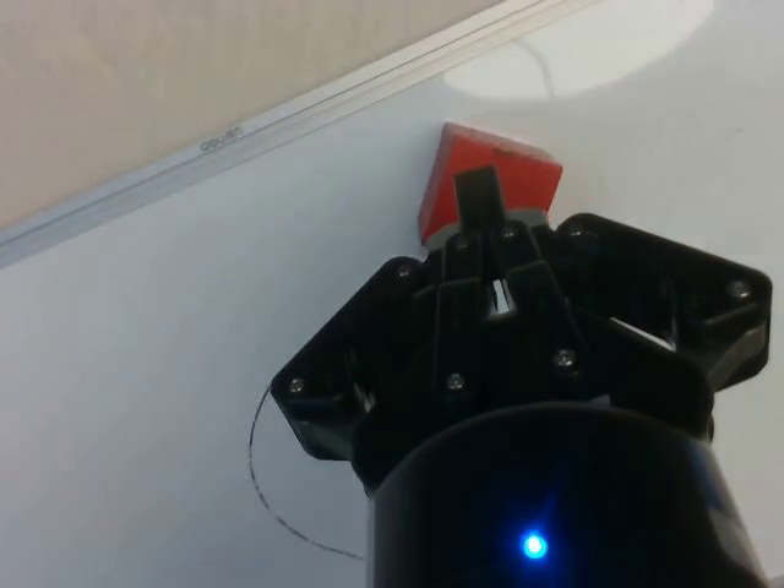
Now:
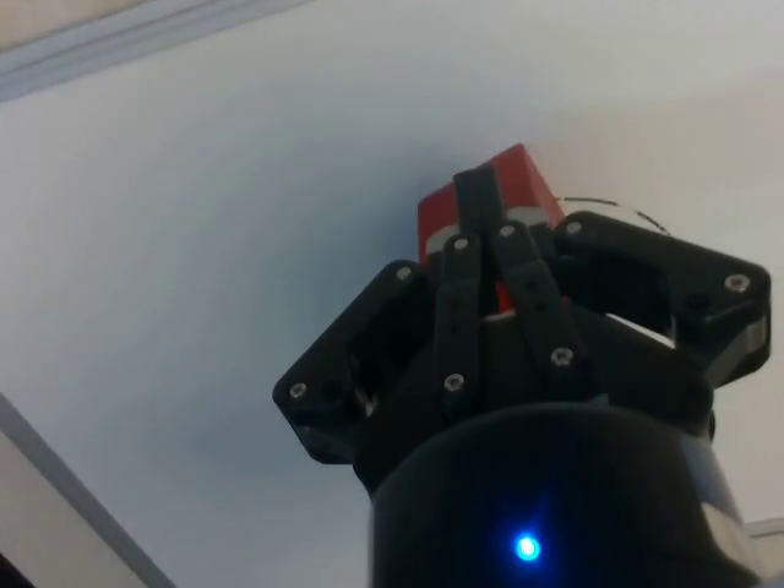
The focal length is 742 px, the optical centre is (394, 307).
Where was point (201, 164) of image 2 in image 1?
[69, 338]
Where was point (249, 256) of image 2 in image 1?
[115, 409]
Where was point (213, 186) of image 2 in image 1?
[80, 354]
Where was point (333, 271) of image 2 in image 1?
[185, 415]
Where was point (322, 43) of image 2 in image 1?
[147, 241]
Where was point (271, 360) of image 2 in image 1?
[146, 501]
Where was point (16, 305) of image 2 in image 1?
out of view
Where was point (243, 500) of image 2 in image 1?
out of view
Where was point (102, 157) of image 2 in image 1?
out of view
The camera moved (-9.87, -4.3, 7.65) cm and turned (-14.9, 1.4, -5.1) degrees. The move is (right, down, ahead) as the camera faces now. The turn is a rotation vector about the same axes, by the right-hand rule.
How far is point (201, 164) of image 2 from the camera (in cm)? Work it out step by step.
Match in image 1: (69, 338)
Lens distortion: small
Corrected for the turn = (69, 338) rotated by (14.9, -1.4, 5.1) degrees = (45, 110)
Disparity in x = 45 - 201 = -156 px
Pixels from centre = 45 - 394 = -349 px
Depth = (focal length * move right - pixels from centre * move ahead) / disparity = (742 * (-9.87) - (-349) * 7.65) / (-156) = (-7323.54 - (-2669.85)) / (-156) = -4653.69 / (-156) = 29.8 cm
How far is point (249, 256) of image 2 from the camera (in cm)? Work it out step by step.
Match in image 1: (115, 409)
Lens distortion: small
Corrected for the turn = (115, 409) rotated by (14.9, -1.4, 5.1) degrees = (94, 189)
Disparity in x = 94 - 249 = -155 px
Pixels from centre = 94 - 394 = -300 px
Depth = (focal length * move right - pixels from centre * move ahead) / disparity = (742 * (-9.87) - (-300) * 7.65) / (-155) = (-7323.54 - (-2295)) / (-155) = -5028.54 / (-155) = 32.4 cm
